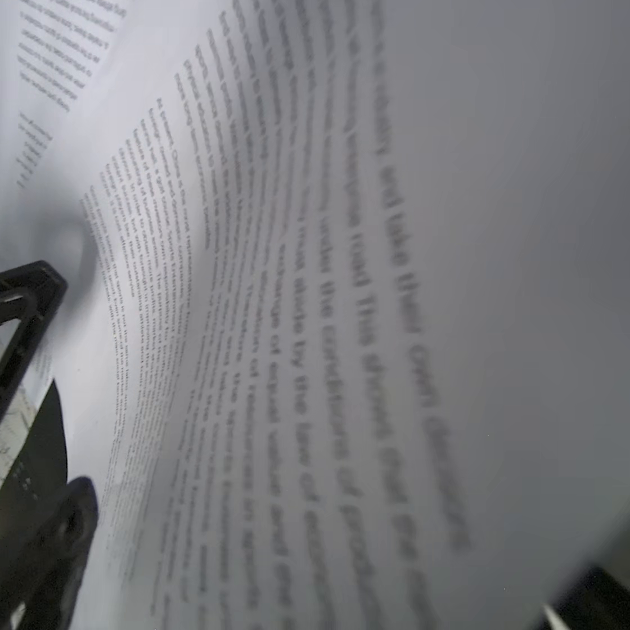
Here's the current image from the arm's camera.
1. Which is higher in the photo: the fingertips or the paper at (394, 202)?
In the photo, the paper at (394, 202) appears higher than the fingertips.
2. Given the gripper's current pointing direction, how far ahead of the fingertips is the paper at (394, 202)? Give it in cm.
3.0 cm more.
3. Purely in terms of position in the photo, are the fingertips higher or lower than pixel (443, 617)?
The fingertips are higher in the photo.
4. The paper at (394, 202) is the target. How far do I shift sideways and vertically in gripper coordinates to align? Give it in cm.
It's 2.8 cm right and 6.2 cm up.
